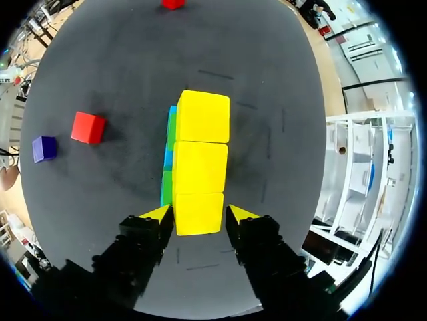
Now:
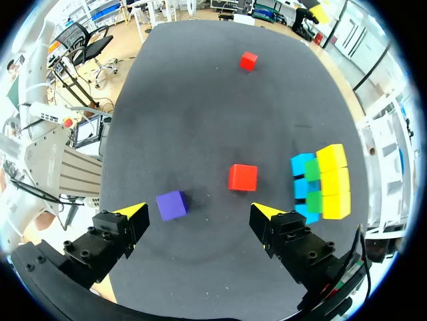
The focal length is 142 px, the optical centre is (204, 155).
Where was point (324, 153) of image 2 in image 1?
[183, 107]
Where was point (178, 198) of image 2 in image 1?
[40, 143]
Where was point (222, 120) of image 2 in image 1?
[102, 63]
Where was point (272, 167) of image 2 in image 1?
[135, 119]
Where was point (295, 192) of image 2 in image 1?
[164, 159]
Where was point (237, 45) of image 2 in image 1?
out of view
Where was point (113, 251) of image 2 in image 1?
on the gripper
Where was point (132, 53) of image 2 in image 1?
out of view
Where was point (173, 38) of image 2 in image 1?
out of view
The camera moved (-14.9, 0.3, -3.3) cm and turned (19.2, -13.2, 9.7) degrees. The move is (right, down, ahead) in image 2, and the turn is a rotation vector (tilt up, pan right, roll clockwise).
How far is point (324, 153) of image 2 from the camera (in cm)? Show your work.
In image 1: (183, 107)
Lens distortion: too large to triangulate
Depth by eye ≈ 13.3 cm
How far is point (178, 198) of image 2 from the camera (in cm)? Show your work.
In image 1: (40, 143)
Lens distortion: too large to triangulate
Depth by eye ≈ 15.3 cm
